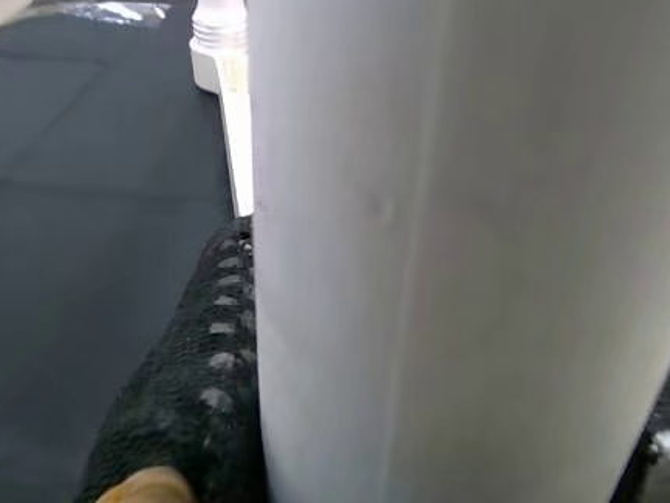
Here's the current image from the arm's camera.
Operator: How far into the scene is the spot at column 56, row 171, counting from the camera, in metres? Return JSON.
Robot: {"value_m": 0.429}
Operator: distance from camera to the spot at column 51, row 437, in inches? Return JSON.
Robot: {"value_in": 10.7}
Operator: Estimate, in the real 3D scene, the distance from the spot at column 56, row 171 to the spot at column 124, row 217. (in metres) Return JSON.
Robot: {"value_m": 0.077}
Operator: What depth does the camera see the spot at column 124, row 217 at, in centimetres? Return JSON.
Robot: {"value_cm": 39.4}
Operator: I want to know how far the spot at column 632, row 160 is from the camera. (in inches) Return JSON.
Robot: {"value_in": 1.9}
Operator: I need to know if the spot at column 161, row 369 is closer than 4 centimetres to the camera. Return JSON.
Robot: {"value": false}
